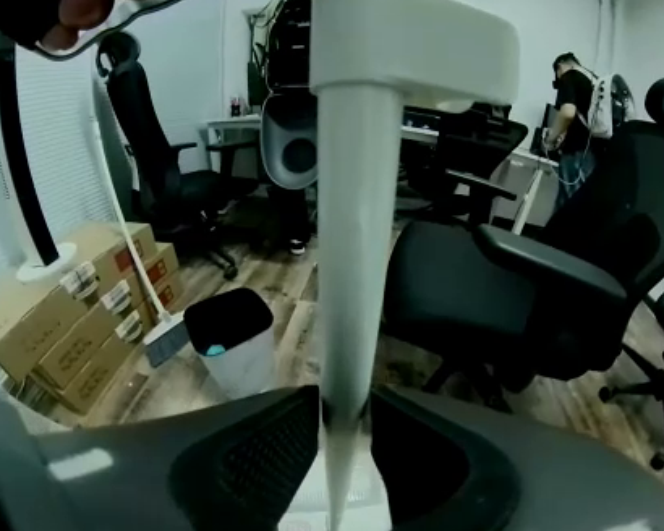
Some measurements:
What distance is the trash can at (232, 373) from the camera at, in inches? 24.1in
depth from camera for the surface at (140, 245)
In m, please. 0.811m
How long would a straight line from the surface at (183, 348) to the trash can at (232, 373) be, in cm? 37.4cm
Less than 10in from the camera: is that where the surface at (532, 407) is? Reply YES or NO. NO
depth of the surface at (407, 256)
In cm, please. 60.9cm
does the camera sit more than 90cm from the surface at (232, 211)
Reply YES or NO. YES
